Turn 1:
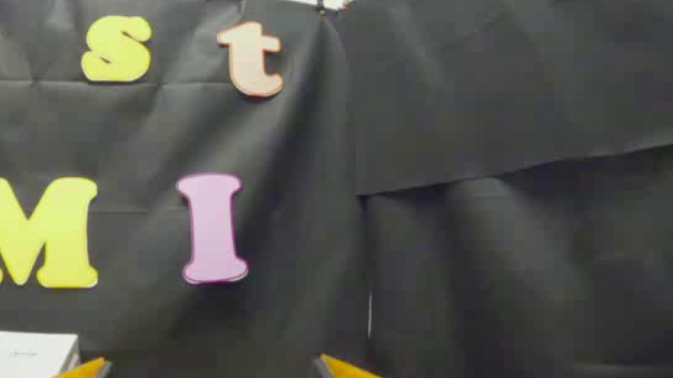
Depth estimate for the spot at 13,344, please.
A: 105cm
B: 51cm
B
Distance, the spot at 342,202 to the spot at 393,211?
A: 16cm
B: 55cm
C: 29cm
A
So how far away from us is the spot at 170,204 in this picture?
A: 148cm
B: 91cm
B
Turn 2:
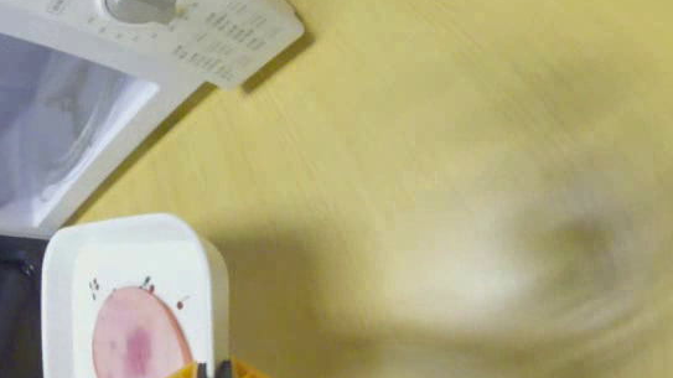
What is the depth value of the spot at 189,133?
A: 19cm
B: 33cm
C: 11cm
B
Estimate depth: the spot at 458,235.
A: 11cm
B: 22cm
B
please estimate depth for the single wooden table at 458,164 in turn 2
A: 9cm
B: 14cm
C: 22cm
C
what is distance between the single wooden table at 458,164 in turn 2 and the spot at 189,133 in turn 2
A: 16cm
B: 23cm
B
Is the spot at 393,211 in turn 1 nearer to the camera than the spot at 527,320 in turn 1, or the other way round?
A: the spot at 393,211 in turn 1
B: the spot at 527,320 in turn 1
B
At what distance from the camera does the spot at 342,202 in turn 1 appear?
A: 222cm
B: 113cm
B
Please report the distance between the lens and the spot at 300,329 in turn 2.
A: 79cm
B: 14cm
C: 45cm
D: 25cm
D
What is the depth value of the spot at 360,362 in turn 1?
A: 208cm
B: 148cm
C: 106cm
C
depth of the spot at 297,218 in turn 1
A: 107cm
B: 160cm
A
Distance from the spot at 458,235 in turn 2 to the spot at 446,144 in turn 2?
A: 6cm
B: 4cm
A
